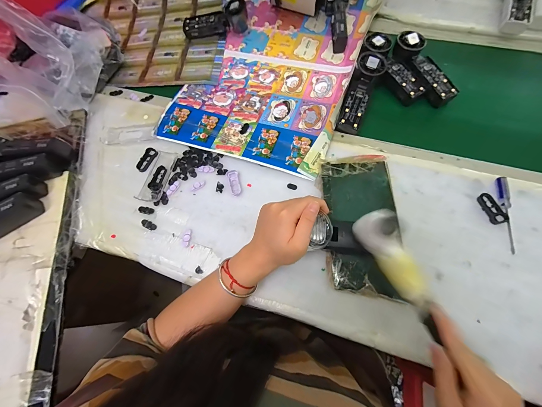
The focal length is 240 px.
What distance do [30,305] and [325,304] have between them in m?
0.45

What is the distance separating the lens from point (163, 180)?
439mm

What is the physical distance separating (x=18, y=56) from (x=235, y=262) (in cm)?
73.7

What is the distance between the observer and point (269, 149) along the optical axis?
45.0cm

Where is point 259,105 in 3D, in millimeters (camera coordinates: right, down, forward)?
(-24, -209, 508)

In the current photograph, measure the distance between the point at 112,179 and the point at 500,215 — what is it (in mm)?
665

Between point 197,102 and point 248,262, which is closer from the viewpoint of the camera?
point 248,262

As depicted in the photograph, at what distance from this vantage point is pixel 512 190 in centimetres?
39.8

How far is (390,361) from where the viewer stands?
37.72 inches

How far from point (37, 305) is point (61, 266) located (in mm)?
62

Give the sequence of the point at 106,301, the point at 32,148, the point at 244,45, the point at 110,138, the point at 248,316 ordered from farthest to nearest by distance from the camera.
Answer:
1. the point at 106,301
2. the point at 244,45
3. the point at 248,316
4. the point at 110,138
5. the point at 32,148

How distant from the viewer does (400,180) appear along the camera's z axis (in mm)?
416

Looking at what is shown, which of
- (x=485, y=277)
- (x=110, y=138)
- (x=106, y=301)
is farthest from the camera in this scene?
(x=106, y=301)

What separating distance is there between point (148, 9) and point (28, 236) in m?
0.68

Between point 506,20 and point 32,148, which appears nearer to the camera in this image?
point 32,148

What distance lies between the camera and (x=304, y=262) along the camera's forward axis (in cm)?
38.0

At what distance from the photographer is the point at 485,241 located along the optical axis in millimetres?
363

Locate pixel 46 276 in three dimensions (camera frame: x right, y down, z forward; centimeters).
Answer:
(-36.3, 11.8, 38.4)

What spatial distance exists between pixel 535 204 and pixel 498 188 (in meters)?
0.06

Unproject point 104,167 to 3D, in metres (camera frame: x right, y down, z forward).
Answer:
(-0.323, -0.070, 0.461)

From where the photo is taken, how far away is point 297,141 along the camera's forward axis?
1.494 ft

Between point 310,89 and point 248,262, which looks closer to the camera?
point 248,262

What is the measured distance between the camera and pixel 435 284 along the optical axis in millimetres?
351
